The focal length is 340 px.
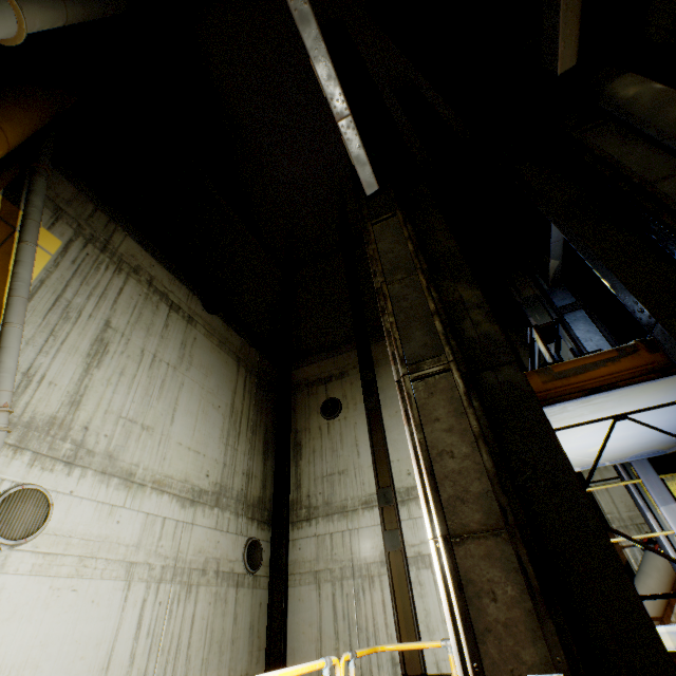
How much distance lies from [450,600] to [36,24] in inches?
304

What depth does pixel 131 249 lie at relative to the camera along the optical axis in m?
8.57

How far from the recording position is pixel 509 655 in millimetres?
2162

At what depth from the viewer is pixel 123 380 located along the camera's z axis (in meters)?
7.17

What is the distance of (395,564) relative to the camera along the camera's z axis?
8.37 metres

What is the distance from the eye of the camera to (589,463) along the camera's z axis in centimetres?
535

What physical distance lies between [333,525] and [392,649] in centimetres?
456

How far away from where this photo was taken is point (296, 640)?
838 centimetres

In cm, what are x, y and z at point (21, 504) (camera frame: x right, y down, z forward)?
(-463, 244, 495)

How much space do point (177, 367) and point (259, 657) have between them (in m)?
7.29

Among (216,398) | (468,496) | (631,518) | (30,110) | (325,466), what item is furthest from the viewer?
(325,466)

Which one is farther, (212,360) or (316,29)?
(212,360)

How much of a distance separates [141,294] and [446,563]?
8.64 m

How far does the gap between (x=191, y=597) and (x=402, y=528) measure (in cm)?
507

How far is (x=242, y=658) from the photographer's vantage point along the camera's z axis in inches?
301

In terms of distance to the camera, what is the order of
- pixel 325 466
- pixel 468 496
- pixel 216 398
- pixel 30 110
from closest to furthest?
pixel 468 496
pixel 30 110
pixel 216 398
pixel 325 466

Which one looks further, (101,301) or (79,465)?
(101,301)

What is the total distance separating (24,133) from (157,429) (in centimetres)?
586

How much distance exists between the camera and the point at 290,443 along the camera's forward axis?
463 inches

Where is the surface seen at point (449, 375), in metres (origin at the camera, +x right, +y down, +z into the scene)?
(1.13, 0.38, 3.44)

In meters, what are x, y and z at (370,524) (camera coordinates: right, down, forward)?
(0.88, 5.07, 9.19)

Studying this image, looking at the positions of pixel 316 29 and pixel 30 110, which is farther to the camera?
pixel 30 110

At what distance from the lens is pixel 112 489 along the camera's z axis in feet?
20.5
